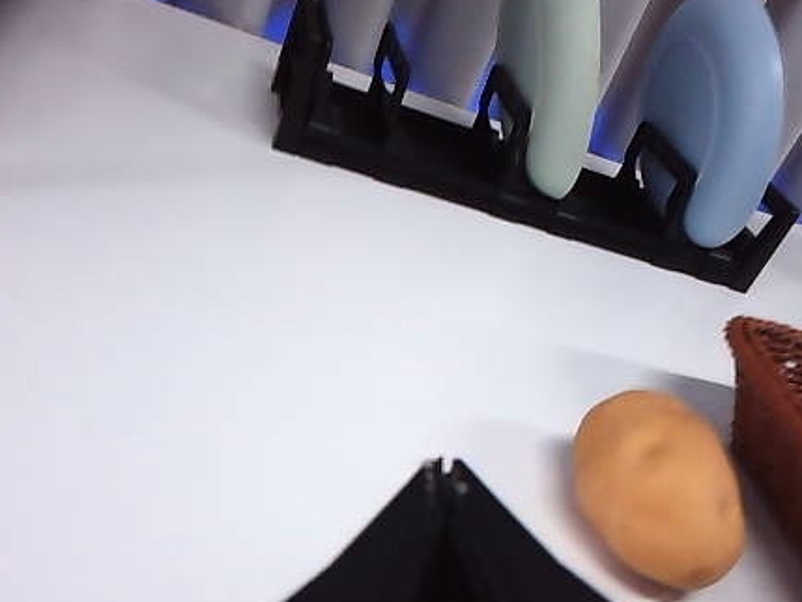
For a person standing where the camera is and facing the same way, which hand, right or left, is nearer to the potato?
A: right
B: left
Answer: A
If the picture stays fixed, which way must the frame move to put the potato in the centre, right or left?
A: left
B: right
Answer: B
